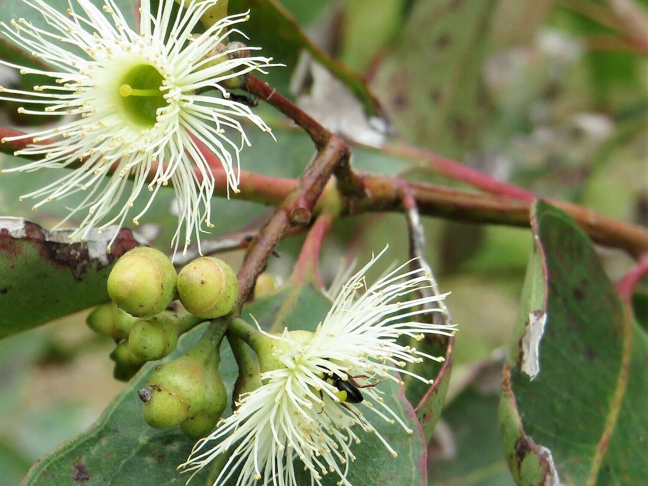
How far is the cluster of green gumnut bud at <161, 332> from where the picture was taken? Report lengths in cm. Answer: 14.4 cm
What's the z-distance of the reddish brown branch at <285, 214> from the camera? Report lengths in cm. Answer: 15.1 cm
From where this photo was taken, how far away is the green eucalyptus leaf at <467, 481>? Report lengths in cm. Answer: 19.3 cm
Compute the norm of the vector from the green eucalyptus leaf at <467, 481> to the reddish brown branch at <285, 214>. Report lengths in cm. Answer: 5.9 cm
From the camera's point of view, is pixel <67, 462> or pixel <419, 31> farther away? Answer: pixel <419, 31>
